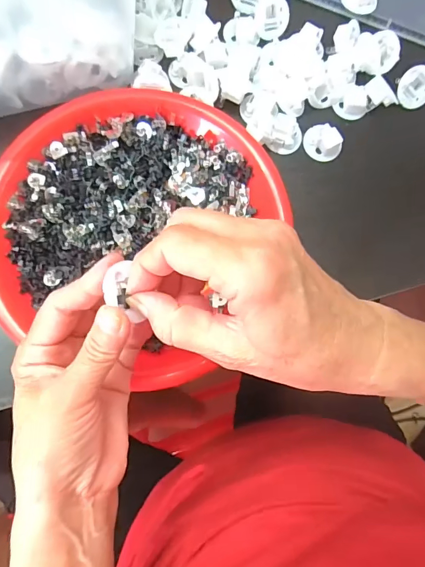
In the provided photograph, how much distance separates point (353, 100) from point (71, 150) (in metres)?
0.244

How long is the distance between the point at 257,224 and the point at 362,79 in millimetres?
263

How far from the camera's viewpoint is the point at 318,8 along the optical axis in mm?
385

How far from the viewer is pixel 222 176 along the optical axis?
1.100 ft

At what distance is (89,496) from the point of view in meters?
0.219

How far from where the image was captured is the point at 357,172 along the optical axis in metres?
0.497

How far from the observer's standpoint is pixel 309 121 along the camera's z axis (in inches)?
14.38

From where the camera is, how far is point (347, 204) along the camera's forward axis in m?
0.516

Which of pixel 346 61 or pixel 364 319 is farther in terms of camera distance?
pixel 346 61

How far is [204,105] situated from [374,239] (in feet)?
0.929

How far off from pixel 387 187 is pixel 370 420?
288mm

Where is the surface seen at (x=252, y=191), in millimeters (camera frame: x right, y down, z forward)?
(32, -75, 331)

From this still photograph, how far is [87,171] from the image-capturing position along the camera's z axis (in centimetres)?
32.2

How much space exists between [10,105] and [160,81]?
4.90 inches

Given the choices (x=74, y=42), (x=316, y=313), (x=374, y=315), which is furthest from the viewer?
(x=74, y=42)

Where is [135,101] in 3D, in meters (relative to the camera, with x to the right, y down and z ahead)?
(-0.062, -0.147, 0.333)

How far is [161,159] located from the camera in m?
0.333

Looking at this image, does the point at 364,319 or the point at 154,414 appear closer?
the point at 364,319

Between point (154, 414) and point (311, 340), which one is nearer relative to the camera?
point (311, 340)

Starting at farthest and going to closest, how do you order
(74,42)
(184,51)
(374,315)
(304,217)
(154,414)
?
(154,414)
(304,217)
(184,51)
(74,42)
(374,315)

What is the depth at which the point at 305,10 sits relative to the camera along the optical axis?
39.0 cm

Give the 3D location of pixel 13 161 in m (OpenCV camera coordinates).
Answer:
(-0.154, -0.094, 0.319)

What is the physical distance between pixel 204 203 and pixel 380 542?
0.843 feet
